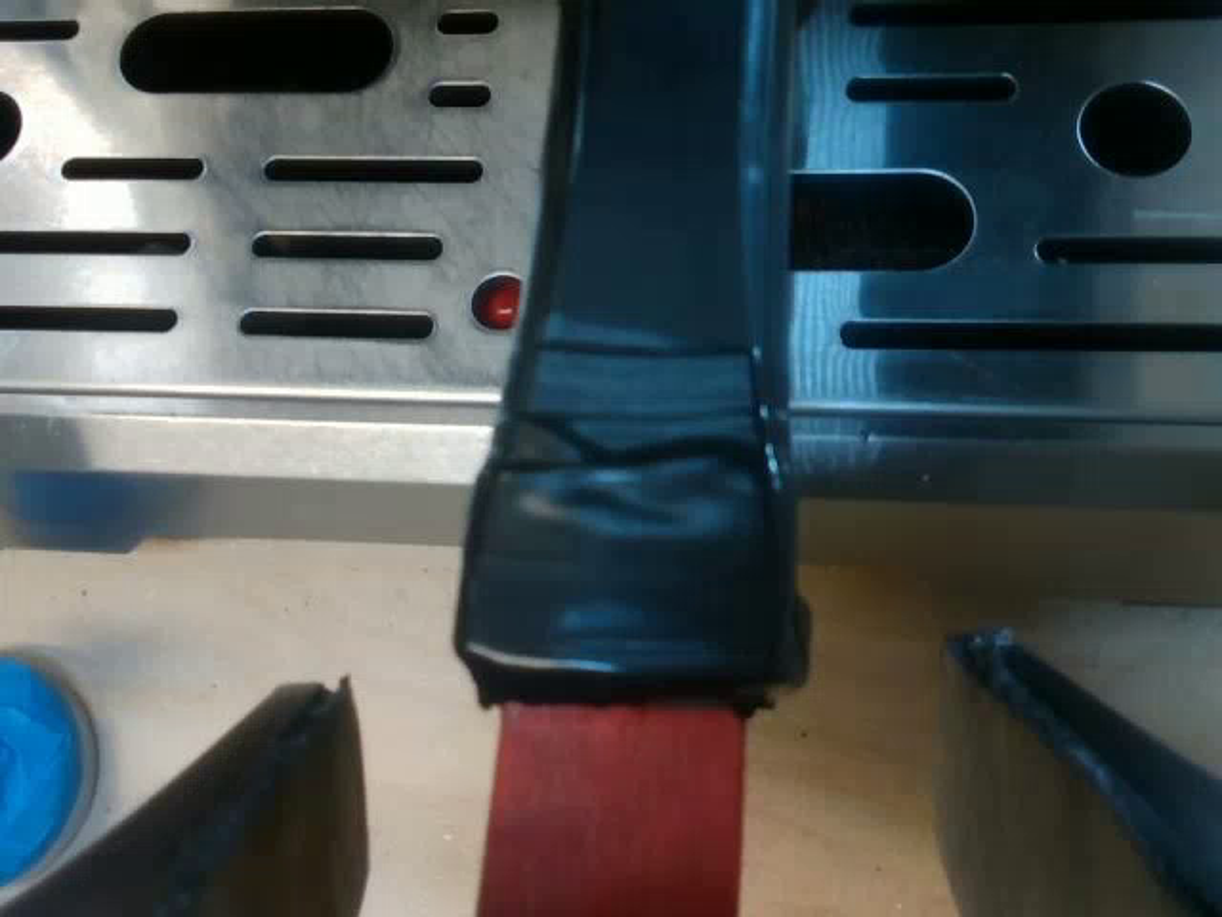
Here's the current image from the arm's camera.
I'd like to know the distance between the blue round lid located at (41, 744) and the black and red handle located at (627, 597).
approx 20.4 centimeters
